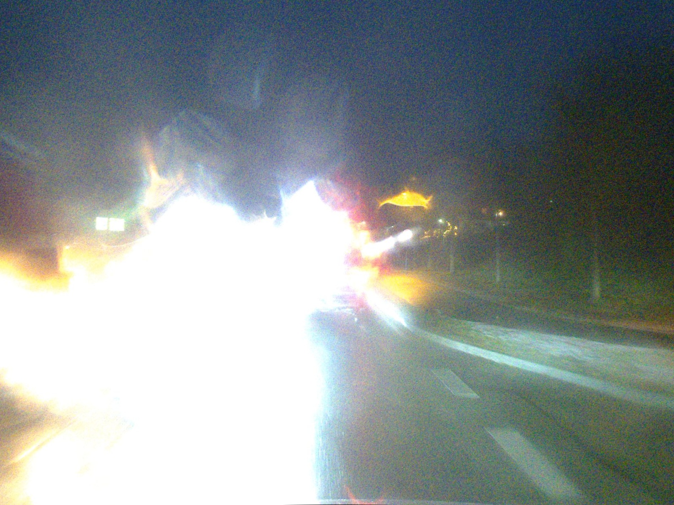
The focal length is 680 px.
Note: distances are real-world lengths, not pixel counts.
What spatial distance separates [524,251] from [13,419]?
108 ft

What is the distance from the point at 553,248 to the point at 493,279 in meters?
3.39

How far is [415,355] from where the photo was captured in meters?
10.1

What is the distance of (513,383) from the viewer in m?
8.14

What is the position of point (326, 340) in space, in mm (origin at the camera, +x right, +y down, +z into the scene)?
(-197, 1588, 12840)

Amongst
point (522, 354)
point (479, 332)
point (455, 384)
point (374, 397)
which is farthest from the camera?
point (479, 332)

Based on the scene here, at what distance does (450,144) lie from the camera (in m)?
41.6

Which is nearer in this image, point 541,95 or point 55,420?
point 55,420

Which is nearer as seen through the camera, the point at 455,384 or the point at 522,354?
the point at 455,384

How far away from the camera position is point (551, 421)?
20.9ft

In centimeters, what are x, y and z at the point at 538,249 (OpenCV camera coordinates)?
(1015, -16, 3420)

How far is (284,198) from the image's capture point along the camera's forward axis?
1289cm

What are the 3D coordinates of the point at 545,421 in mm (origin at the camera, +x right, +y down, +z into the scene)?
(2000, 1546, 6535)

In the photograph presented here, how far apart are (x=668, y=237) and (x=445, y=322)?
13.8 metres

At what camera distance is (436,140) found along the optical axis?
42601 millimetres

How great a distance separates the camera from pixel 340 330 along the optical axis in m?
13.0

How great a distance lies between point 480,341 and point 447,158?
31661mm

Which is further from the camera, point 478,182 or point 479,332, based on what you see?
point 478,182

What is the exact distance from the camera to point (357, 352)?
10419 mm

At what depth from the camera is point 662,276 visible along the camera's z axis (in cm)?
2103

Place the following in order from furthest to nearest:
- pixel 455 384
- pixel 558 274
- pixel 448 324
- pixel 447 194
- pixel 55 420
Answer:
pixel 447 194, pixel 558 274, pixel 448 324, pixel 455 384, pixel 55 420

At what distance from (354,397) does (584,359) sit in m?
3.63

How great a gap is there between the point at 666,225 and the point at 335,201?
17.4m
